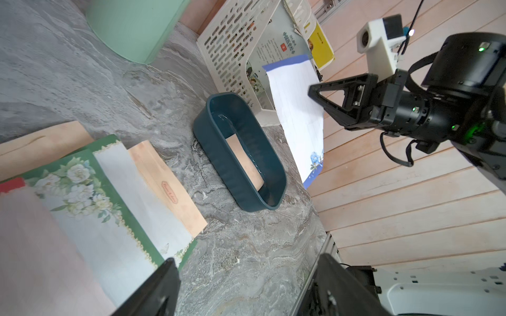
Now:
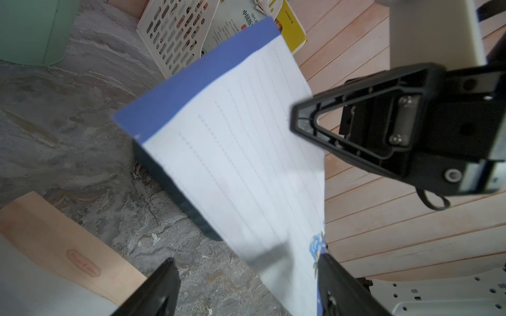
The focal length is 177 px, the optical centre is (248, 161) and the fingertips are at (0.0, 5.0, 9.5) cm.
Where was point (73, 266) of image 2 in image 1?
[164, 192]
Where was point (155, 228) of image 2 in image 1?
[204, 188]
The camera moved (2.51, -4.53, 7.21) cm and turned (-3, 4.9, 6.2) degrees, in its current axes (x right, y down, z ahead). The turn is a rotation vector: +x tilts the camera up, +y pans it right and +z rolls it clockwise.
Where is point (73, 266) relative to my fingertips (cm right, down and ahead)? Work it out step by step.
Same point in image 1: (164, 192)
Lens distortion: small
With the camera's turn undone = (164, 192) rotated by (3, -4.9, -6.2) degrees = (149, 194)
Shift in x = 149 − 73 = 76 px
Pixels from centre = 149 − 248 = -99 px
Depth = (focal length × move right − pixels from centre × move ahead) ÷ shift = (177 × 2.51 − (-99) × 7.21) ÷ 76 = (444.27 − (-713.79)) ÷ 76 = 1158.06 ÷ 76 = 15.2 cm
Right of the camera ≈ -15.1 cm
Down from the camera ≈ 8.4 cm
From the fingertips = (right, down, depth) − fingertips = (-15.1, 8.4, 15.2) − (0.0, 5.0, 9.5) = (-15.1, 3.4, 5.7) cm
Between the fingers? no
